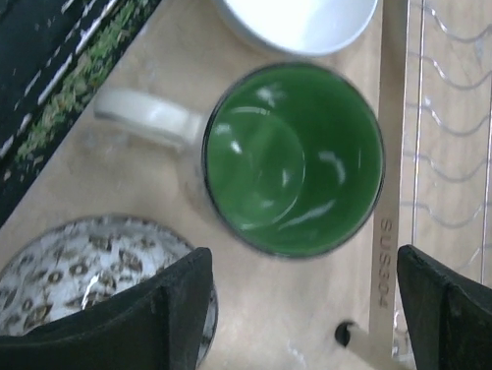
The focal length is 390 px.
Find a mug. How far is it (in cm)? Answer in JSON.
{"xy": [283, 162], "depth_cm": 30.1}
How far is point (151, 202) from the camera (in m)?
0.272
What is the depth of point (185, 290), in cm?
12.0
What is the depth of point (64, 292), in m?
0.239
